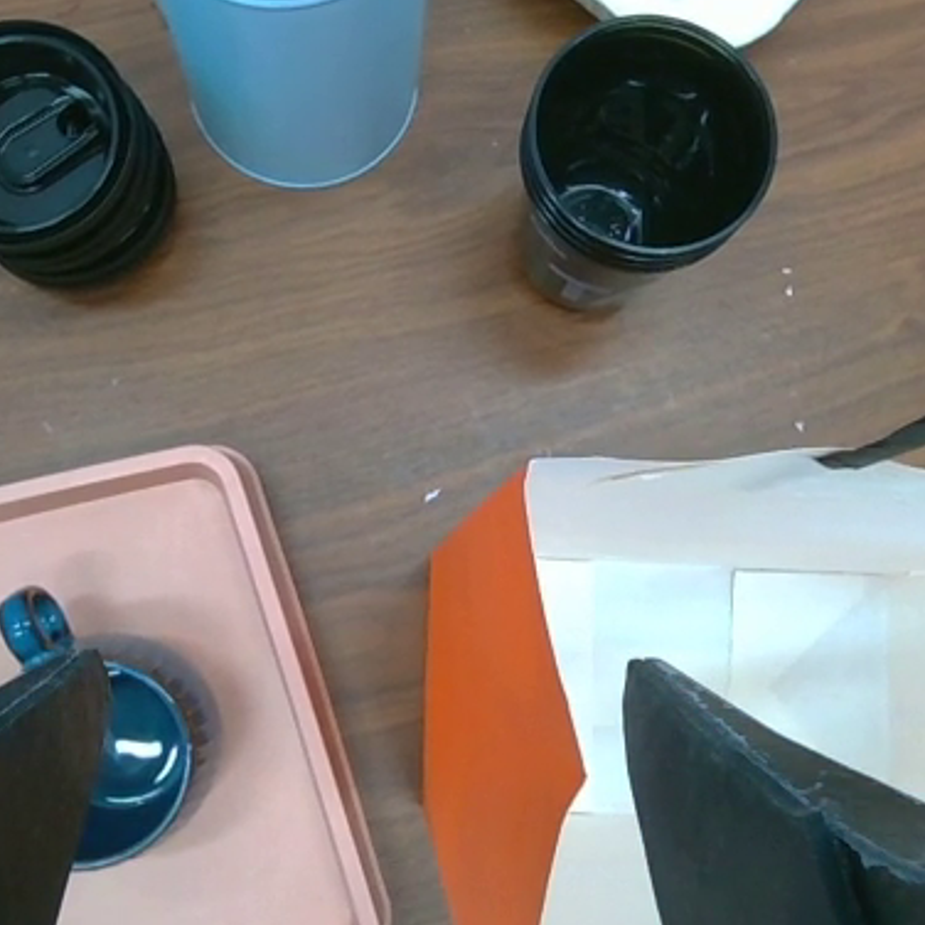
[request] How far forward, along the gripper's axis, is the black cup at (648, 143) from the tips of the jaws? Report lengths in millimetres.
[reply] 303
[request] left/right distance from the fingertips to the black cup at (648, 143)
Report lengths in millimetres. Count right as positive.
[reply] 108
